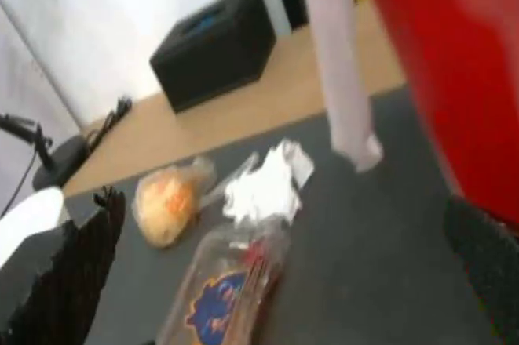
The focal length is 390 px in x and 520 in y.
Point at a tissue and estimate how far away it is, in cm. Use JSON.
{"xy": [268, 185], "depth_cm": 42.5}
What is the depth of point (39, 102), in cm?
101.8
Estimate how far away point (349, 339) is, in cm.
30.4
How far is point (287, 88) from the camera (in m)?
0.59
